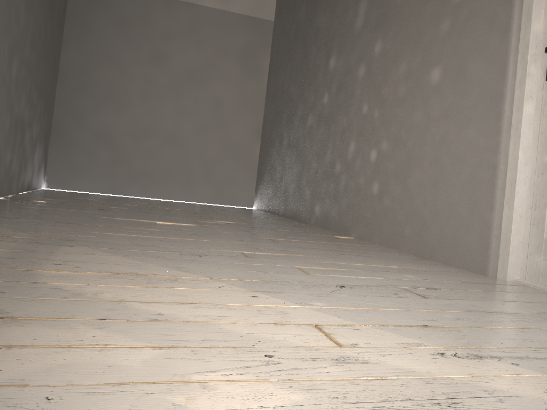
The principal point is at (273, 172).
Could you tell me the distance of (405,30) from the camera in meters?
3.28

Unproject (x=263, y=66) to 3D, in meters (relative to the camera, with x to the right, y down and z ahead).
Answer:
(-0.14, -1.47, 6.55)

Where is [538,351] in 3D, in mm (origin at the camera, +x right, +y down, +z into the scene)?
(635, 429, 1132)

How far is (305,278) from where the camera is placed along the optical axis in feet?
5.72

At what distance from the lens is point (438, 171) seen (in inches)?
109

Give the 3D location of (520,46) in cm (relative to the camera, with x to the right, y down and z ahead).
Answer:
(122, -62, 233)

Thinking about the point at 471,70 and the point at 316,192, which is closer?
the point at 471,70

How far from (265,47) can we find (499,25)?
4.44 m

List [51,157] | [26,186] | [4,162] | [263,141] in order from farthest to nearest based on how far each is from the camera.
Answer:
[263,141] → [51,157] → [26,186] → [4,162]

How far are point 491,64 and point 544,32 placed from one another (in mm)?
270

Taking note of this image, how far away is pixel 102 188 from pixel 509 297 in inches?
202

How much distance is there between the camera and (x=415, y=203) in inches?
115

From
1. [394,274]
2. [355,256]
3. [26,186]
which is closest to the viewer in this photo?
[394,274]

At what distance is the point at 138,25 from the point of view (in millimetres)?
6049

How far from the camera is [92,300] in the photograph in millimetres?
1143

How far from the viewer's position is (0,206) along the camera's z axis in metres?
3.08

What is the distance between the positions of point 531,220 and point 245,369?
190 centimetres

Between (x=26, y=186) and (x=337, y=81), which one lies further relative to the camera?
(x=26, y=186)

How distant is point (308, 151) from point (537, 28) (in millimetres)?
2683

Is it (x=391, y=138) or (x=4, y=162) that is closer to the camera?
(x=391, y=138)

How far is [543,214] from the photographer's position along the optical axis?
2.17 metres

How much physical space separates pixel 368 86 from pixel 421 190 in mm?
1129

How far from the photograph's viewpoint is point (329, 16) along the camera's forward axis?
4631 millimetres
